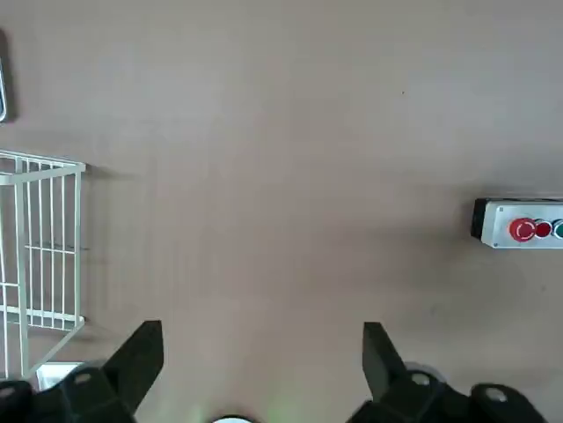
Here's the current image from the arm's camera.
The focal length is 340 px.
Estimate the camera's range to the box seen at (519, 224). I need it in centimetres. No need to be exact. 52
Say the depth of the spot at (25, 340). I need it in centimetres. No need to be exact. 51
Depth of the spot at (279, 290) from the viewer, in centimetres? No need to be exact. 64
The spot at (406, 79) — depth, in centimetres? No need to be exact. 55
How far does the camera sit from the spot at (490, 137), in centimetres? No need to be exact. 57
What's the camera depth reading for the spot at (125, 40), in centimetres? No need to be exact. 54
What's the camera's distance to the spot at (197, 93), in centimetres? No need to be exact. 56
